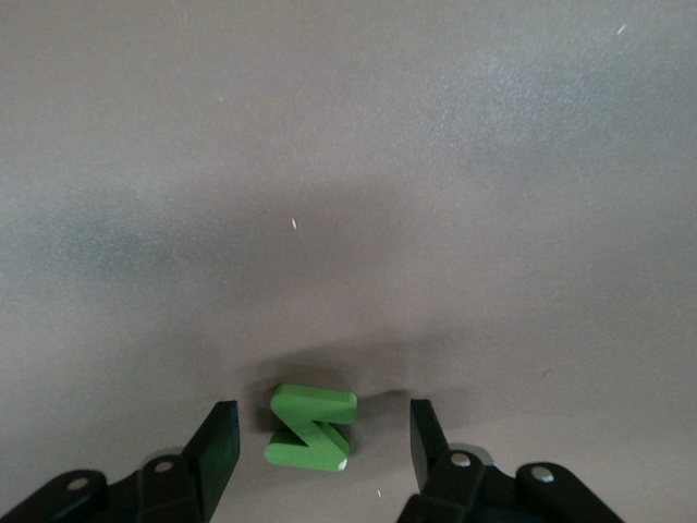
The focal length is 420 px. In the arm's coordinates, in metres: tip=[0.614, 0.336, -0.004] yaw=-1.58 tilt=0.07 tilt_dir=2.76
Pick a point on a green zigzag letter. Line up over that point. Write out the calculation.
Green zigzag letter: at (309, 428)
Going straight down, the gripper lands at: (323, 416)
Gap right in the image ≈ -0.004 m
Gap up in the image ≈ -0.001 m
Image right, in the arm's axes = (cos(yaw), sin(yaw)) = (cos(-1.58), sin(-1.58)) = (-0.009, -1.000)
Image up, in the arm's axes = (-sin(yaw), cos(yaw)) = (1.000, -0.009)
Move = gap right × image right + gap up × image up = -0.004 × (-0.009, -1.000) + (-0.001) × (1.000, -0.009) = (-0.001, 0.004) m
Target = tip + move = (0.614, 0.336) + (-0.001, 0.004) = (0.613, 0.340) m
Distance to move = √((-0.001)² + 0.004²) = 0.004 m
Already lined up (within 0.02 m)? 0.004 < 0.02, so yes
